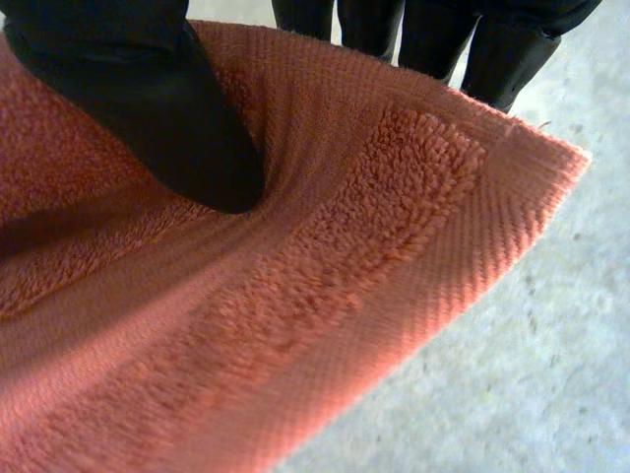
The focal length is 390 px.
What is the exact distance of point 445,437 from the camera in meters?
0.658

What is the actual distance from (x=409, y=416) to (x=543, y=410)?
246 mm

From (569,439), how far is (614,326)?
0.220 m

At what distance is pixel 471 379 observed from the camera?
0.673 m

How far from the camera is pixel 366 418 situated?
650mm

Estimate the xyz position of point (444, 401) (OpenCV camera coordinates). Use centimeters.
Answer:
(22.9, 29.0, 66.4)

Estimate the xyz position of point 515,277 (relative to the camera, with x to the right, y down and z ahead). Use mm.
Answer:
(371, 80, 702)

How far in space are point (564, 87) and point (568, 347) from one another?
497 mm

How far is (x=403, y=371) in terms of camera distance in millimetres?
664

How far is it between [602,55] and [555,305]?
1.673ft

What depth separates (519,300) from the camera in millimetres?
698

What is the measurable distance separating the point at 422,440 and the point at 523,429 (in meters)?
0.183

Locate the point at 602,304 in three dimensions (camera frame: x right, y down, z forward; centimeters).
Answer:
(54.1, 13.3, 71.3)

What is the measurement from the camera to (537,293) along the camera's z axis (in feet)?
2.305

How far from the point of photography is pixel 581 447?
0.680 meters

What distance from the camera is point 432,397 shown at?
664 millimetres

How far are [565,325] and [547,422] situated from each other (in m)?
0.173

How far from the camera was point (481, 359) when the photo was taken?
679mm
